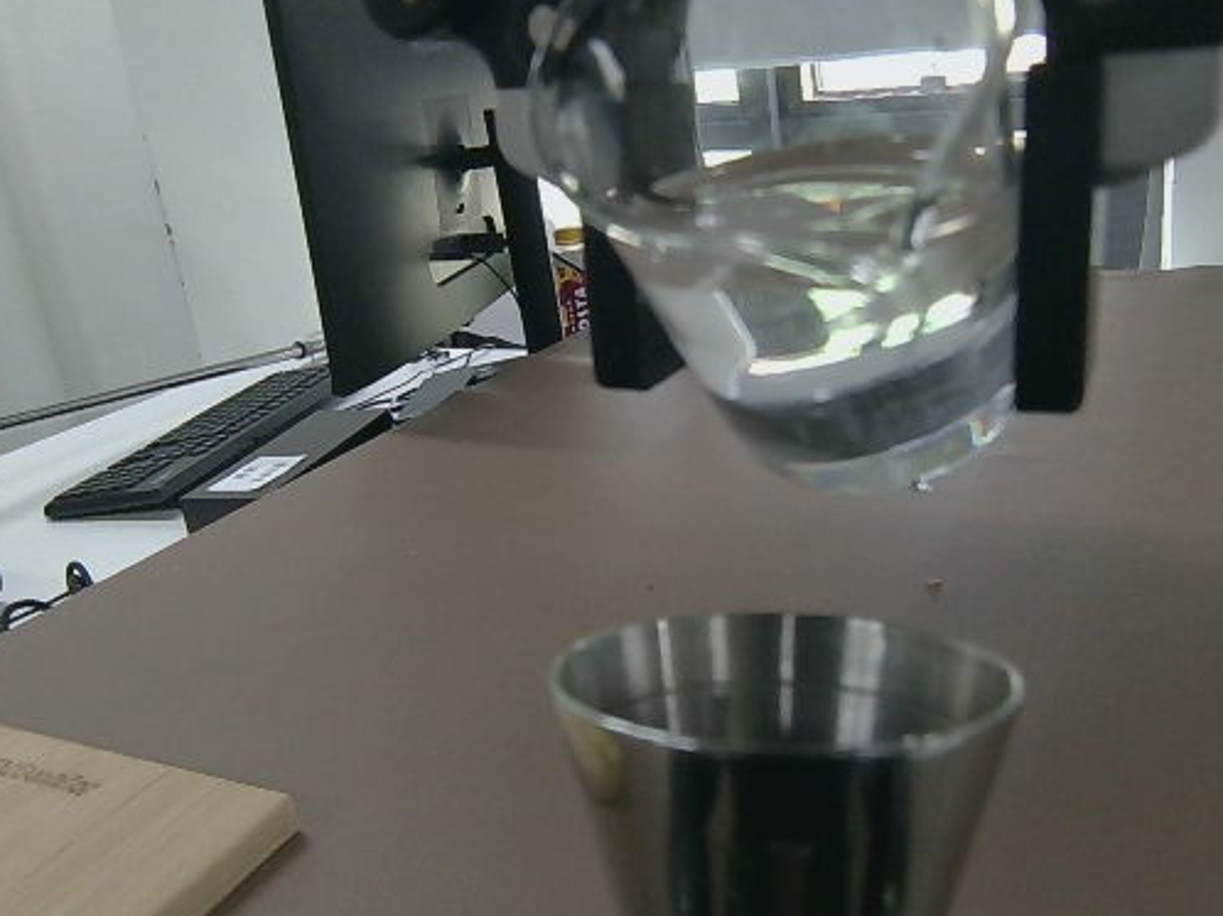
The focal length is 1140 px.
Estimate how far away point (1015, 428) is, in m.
0.785
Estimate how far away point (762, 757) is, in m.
0.094
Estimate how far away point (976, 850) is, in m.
0.397
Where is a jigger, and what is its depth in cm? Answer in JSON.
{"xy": [784, 767], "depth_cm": 9.4}
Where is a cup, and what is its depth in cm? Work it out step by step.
Position in the image: (779, 77)
Edge pixels: (538, 149), (1017, 191)
Size in the image = √((1017 − 538)² + (191 − 149)²) = 481 px
Actual size ≈ 5.6 cm
Distance = focal length × actual size / size in the image = 1140 × 5.6 / 481 = 13.3 cm
